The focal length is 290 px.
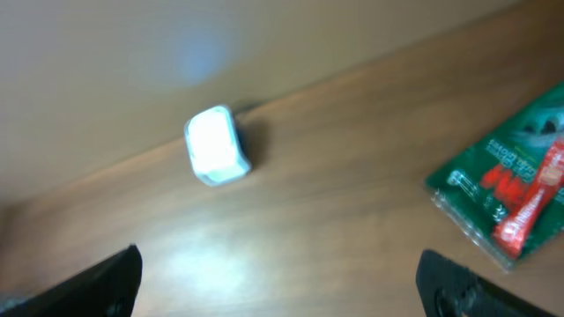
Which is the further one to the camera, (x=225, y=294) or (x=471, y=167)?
(x=225, y=294)

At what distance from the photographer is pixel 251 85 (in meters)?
0.565

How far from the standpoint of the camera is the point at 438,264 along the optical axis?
8.3cm

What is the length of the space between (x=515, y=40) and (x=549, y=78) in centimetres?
8.5

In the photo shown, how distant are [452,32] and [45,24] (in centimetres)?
64.7

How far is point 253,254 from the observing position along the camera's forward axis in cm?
48.5

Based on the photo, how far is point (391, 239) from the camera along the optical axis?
0.408 metres

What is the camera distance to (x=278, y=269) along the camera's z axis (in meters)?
0.456

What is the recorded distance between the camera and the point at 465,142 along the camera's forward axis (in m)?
0.422

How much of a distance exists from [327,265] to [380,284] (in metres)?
0.078

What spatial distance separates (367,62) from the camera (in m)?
0.551

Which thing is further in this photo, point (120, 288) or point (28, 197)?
point (28, 197)

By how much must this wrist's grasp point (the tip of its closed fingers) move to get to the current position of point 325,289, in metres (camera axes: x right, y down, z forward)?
(0.068, 0.158, 0.321)

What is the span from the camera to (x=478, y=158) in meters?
0.389

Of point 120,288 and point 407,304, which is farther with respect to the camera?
point 407,304

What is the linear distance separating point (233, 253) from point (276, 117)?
0.275m

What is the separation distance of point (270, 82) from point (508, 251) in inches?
17.82

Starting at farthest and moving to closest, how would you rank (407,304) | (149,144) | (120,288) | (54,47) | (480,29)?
(149,144), (480,29), (54,47), (407,304), (120,288)

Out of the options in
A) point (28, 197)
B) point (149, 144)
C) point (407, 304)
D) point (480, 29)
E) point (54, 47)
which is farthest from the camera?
point (28, 197)

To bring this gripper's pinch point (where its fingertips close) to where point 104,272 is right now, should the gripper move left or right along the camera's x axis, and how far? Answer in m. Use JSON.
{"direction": "left", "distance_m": 0.046}

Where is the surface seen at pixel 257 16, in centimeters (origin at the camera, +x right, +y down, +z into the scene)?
(-3.3, -21.5, 43.2)

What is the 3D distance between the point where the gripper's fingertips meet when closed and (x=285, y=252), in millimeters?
387

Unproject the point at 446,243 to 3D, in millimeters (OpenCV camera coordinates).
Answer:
(223, 115, 379)

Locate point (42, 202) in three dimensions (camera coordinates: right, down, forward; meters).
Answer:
(-0.677, 0.130, 0.809)

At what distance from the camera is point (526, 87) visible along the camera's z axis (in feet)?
1.373

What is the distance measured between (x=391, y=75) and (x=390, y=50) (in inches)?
2.04

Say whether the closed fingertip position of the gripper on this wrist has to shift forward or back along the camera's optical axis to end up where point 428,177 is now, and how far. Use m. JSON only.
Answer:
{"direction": "forward", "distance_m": 0.312}
